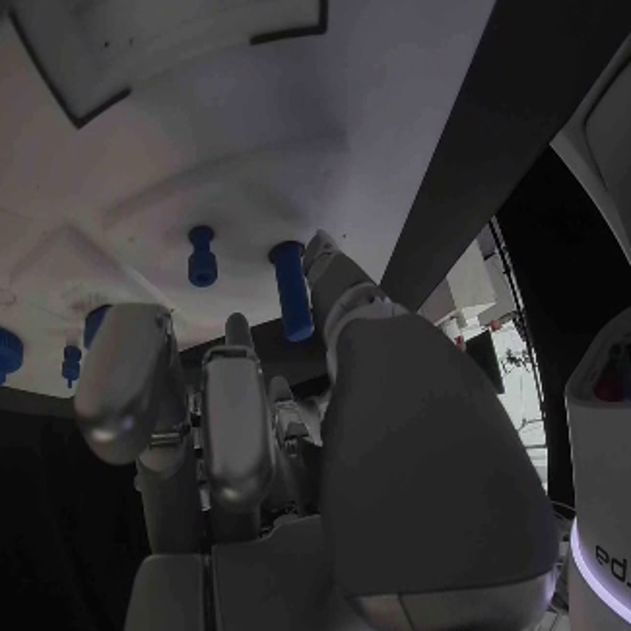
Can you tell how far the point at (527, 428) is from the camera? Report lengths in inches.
100.3 in.

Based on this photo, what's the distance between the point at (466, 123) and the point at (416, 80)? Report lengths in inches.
1.7 in.

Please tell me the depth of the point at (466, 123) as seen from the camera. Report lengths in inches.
4.2 in.

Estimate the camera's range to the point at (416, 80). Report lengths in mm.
85 mm.

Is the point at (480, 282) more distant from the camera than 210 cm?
No.

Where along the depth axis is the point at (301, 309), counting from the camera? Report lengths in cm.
13.5 cm.

